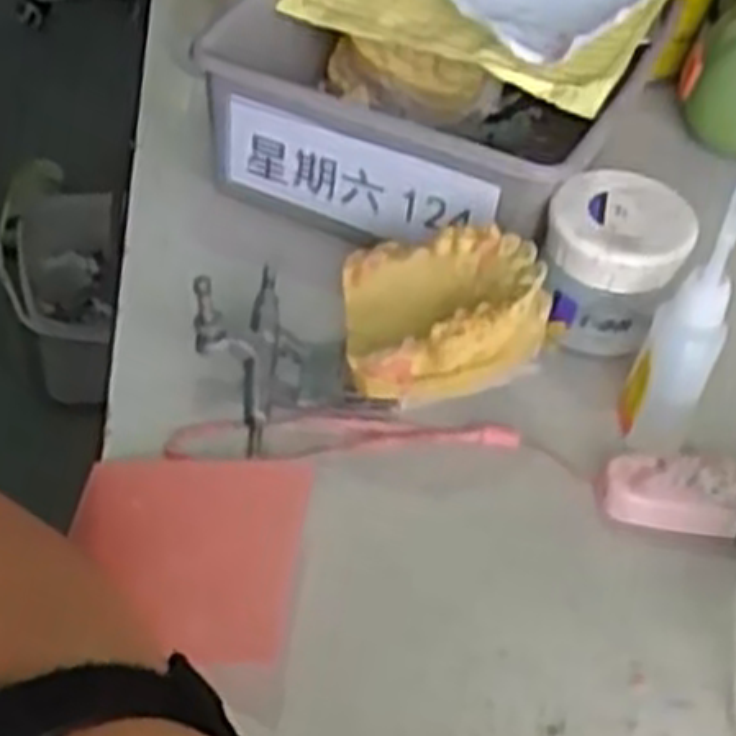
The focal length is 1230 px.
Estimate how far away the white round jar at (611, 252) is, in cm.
44.4
